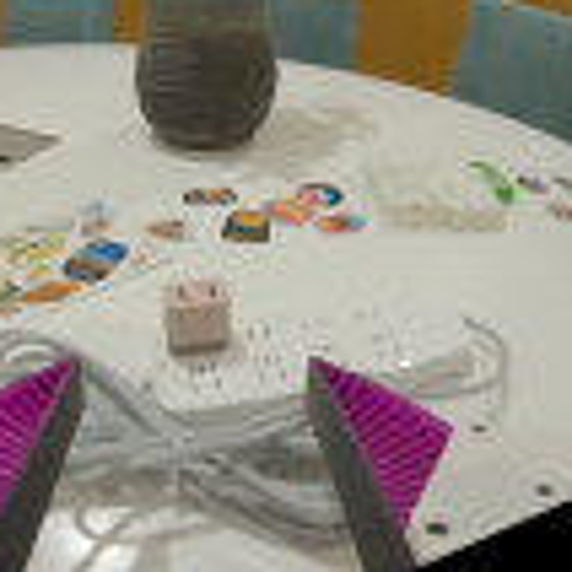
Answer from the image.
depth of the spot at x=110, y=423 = 248 millimeters.
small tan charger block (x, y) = x=202, y=310
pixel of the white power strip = x=234, y=375
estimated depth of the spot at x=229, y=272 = 425 millimeters.
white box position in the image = x=434, y=196
